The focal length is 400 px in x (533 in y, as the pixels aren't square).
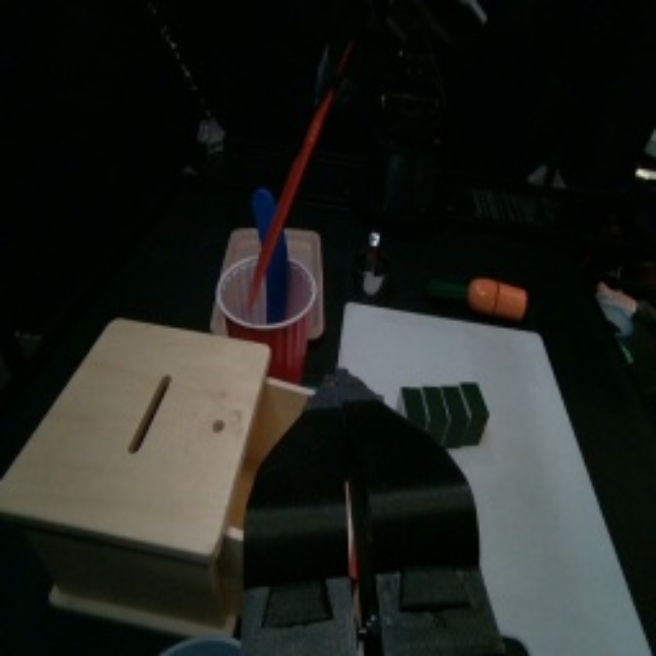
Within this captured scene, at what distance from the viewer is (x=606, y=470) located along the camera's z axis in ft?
1.377

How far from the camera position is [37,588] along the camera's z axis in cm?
31.1

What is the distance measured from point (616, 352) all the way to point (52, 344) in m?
0.736

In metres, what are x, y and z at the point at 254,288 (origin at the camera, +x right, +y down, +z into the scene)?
(-0.077, -0.037, 0.411)

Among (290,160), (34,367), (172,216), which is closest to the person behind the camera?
(34,367)

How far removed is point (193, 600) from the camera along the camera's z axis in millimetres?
272

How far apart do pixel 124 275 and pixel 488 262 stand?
57.6 cm

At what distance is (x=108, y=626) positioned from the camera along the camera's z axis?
0.298 metres

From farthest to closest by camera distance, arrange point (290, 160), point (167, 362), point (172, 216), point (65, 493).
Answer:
point (290, 160) > point (172, 216) > point (167, 362) > point (65, 493)

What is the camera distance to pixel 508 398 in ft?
1.549

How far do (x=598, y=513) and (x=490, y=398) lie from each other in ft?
0.442

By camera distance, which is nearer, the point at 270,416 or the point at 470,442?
the point at 270,416

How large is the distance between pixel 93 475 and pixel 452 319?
45.9cm

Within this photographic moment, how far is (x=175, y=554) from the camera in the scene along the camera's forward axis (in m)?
0.232

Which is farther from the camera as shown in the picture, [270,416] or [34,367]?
[34,367]

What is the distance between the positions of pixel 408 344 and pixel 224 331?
0.780ft

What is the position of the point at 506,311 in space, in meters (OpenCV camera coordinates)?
(0.251, -0.026, 0.557)

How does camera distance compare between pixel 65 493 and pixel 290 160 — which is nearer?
pixel 65 493

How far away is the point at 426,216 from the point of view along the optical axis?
713mm

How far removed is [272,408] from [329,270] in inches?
12.19

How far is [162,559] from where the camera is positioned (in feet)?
0.808

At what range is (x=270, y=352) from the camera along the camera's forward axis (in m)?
0.332

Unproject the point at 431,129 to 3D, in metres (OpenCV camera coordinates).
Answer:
(0.186, -0.279, 0.710)
